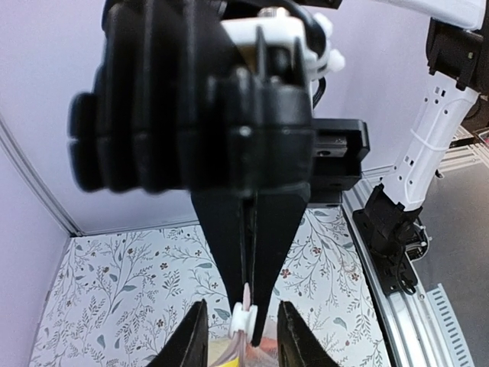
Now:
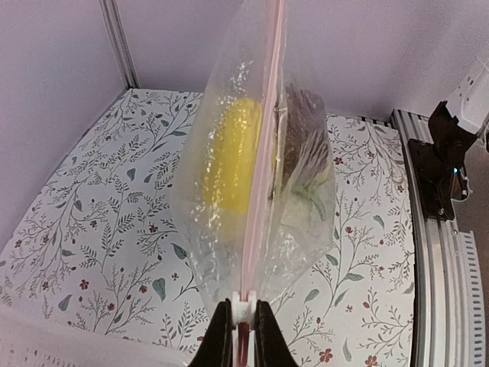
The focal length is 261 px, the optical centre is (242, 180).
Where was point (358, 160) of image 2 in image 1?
[305, 263]
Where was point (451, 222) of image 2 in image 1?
[416, 287]
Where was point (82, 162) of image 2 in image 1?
[55, 333]
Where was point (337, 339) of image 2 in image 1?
out of view
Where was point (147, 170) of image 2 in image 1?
[114, 335]
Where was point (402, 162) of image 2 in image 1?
[351, 244]
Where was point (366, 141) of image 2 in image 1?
[309, 235]
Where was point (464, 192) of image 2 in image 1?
[423, 243]
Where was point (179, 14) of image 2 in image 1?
hidden
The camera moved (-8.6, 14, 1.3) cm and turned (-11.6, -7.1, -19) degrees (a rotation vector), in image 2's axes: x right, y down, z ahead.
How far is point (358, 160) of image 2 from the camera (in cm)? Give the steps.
In image 1: (305, 263)
Lens distortion: too large to triangulate
Estimated depth ≈ 45.9 cm
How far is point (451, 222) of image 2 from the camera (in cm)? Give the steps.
In image 1: (416, 287)
Lens distortion: too large to triangulate
Estimated depth ≈ 36.0 cm
